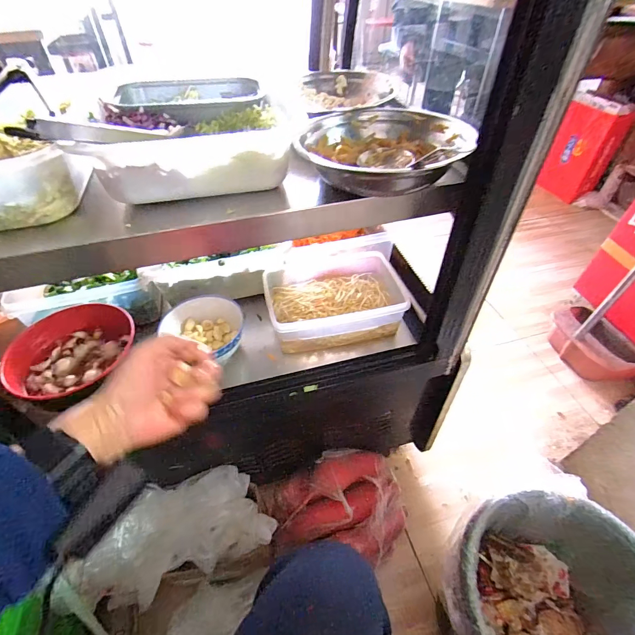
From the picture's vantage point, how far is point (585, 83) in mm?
1594

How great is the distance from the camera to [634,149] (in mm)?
1496

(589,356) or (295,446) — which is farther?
(589,356)

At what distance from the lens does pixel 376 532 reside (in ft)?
2.185

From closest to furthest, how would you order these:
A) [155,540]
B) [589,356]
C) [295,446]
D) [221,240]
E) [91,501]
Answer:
[91,501], [221,240], [155,540], [295,446], [589,356]

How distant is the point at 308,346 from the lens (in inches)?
23.11

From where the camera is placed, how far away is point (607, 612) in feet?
1.697

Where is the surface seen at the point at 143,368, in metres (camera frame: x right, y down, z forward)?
(-0.158, 0.046, 0.328)

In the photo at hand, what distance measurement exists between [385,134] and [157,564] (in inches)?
29.22

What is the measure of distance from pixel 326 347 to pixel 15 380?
43.5 centimetres

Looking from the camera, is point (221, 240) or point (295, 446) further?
point (295, 446)

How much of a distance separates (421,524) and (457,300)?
567mm

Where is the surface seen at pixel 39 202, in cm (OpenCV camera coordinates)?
(-28.7, -11.9, 37.1)

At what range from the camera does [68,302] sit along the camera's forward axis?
1.923 feet

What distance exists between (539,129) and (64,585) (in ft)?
2.657

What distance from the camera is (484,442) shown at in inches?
50.23

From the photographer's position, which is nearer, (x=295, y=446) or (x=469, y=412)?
(x=295, y=446)

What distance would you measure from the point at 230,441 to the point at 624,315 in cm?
109.8

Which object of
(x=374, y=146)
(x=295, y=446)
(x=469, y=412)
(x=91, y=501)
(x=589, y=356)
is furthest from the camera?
(x=469, y=412)

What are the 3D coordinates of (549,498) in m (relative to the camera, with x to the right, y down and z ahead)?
(0.348, 0.270, 0.539)

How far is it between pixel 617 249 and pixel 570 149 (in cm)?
95.3

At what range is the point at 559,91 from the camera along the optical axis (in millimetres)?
300

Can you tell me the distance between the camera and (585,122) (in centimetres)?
153.0
